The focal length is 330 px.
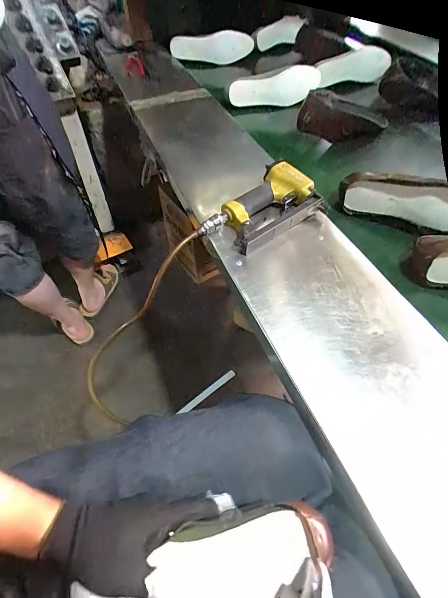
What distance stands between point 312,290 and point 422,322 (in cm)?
15.7

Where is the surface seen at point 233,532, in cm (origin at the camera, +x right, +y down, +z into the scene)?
(0.9, 22.5, 31.7)

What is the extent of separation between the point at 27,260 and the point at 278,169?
2.332ft

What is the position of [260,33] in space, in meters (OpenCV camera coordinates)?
(0.138, -0.992, 1.226)

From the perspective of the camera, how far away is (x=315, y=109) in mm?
805

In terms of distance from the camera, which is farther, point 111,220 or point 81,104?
point 111,220

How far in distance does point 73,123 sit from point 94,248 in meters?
0.42

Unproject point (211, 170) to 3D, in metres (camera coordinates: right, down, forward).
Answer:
(-0.041, -0.409, 1.041)

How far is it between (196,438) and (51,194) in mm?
717

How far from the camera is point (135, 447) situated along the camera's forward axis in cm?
39.5

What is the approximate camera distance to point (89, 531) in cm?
31.6

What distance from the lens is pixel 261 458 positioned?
0.38 metres

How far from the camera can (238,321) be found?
1290 millimetres

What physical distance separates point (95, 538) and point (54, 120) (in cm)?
75.5

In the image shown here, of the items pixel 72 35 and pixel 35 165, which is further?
pixel 72 35

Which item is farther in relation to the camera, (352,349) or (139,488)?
(352,349)

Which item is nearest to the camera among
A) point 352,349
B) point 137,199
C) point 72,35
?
point 352,349

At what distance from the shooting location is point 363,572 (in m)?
0.32

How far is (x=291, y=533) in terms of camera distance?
11.91 inches

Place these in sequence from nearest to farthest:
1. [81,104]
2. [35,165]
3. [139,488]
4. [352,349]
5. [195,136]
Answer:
[139,488] → [352,349] → [35,165] → [195,136] → [81,104]

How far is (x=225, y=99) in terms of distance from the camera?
3.296 ft

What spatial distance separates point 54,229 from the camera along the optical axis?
889 millimetres
